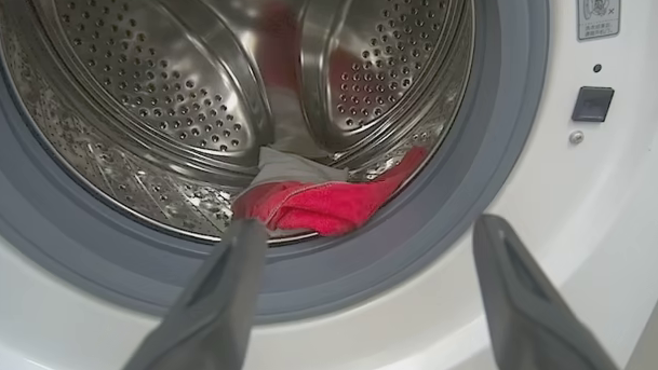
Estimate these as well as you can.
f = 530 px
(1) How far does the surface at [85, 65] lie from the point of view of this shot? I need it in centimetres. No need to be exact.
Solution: 65 cm
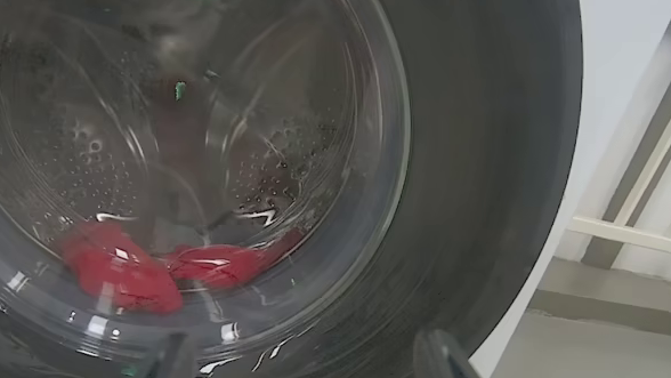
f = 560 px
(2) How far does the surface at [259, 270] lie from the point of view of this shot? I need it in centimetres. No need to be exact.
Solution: 46 cm
